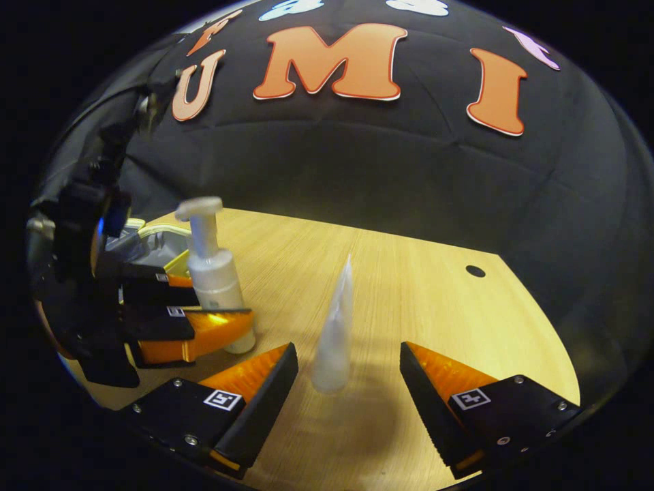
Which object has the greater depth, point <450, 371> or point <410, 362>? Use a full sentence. Of point <450, 371> and point <410, 362>, the more remote from the camera is point <410, 362>.
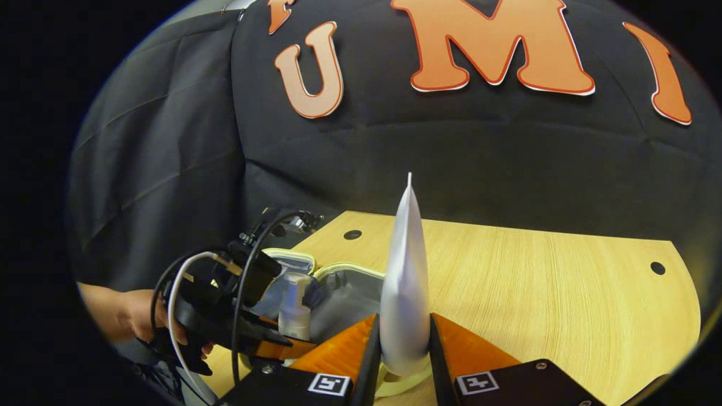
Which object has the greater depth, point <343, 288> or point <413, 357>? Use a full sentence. Of point <343, 288> and point <413, 357>, the more remote from the camera is point <343, 288>.
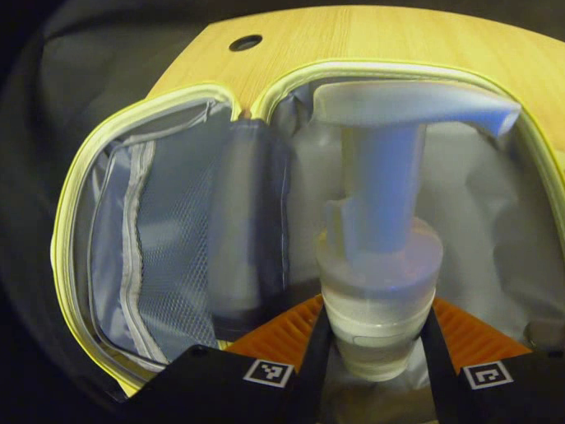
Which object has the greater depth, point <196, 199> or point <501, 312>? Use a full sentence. Of point <196, 199> and point <501, 312>, the more remote from the camera is point <196, 199>.
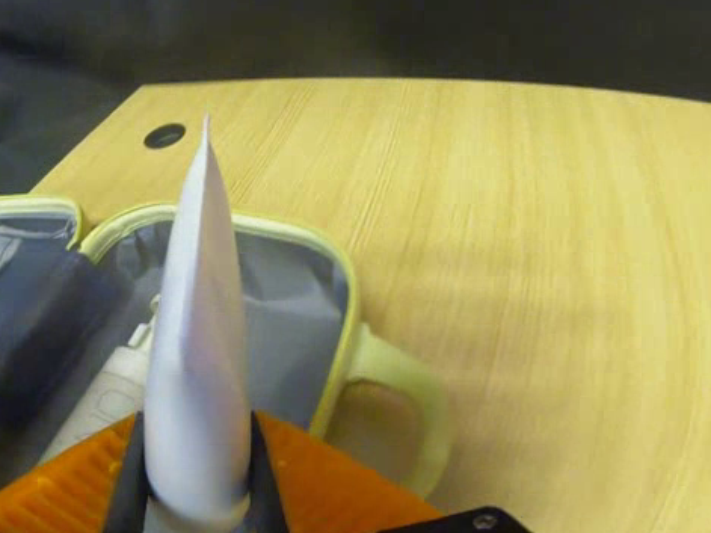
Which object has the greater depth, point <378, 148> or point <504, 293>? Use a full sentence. Of point <378, 148> and point <504, 293>, the more remote from the camera is point <378, 148>.
